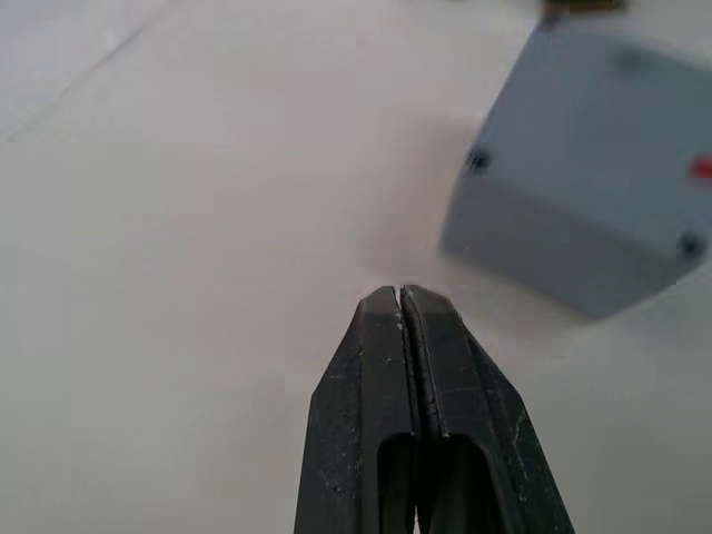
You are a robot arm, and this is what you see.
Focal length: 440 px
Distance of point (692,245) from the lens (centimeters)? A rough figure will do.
Roughly 12 centimeters from the viewpoint.
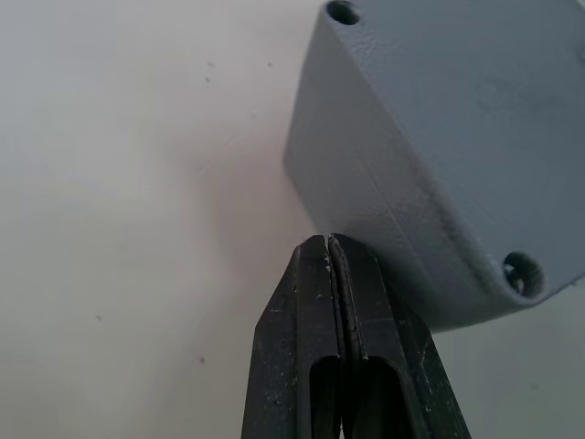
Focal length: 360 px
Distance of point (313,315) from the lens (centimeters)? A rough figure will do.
Roughly 6 centimeters from the viewpoint.
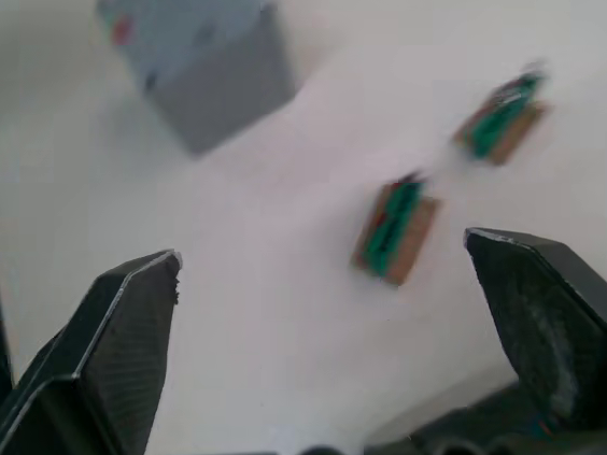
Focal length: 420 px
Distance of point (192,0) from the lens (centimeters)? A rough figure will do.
Roughly 19 centimeters from the viewpoint.
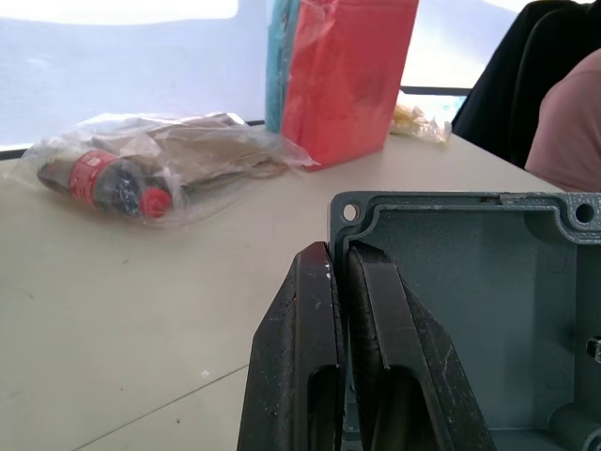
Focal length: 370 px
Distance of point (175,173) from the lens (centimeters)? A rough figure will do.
Roughly 43 centimeters from the viewpoint.
